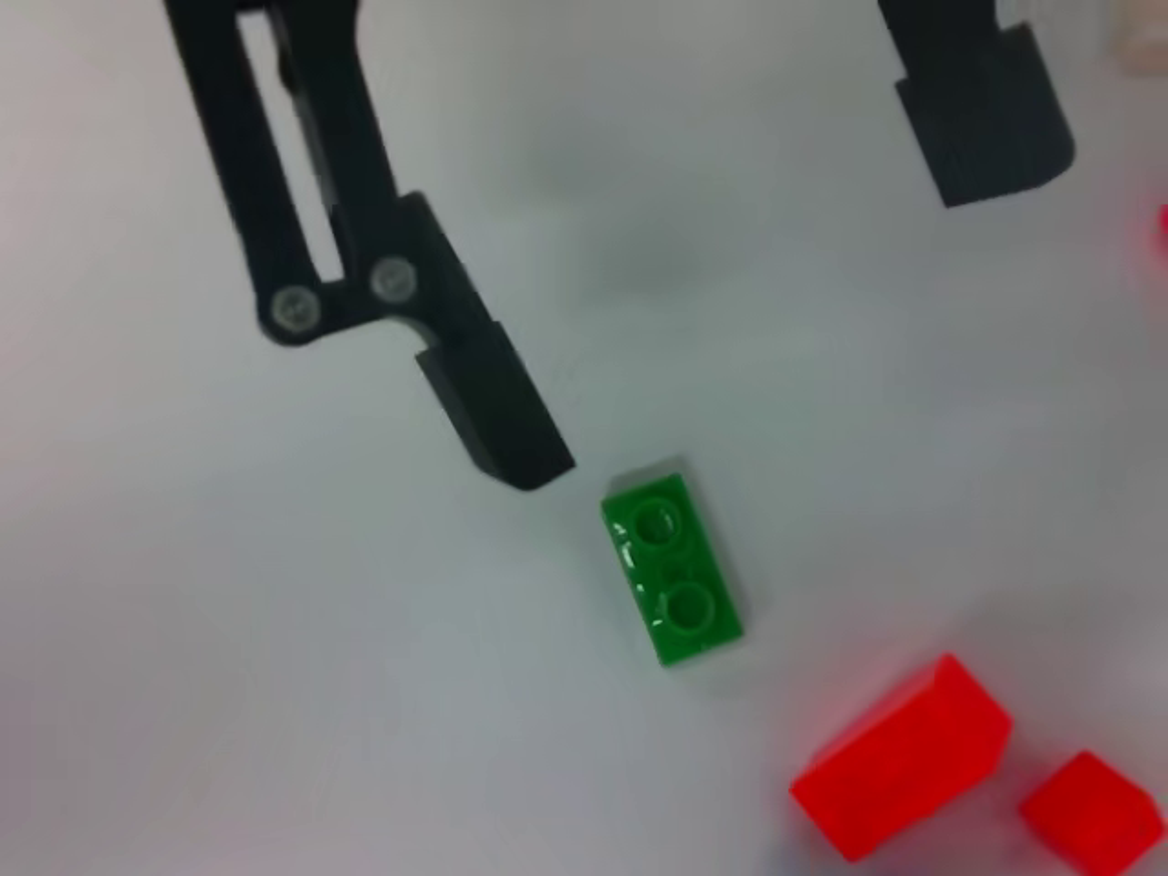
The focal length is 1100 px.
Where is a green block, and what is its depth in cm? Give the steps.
Location: (654, 524)
Edge pixels: (639, 487), (703, 650)
Span in the image = √((703 − 639)² + (650 − 487)²) = 175 px
Real span ≈ 3.1 cm
Distance from the camera = focal length × real span ÷ span in the image = 1100 × 3.1 ÷ 175 = 19.5 cm
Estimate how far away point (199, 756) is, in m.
0.202
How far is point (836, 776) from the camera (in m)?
0.183
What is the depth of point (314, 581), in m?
0.207
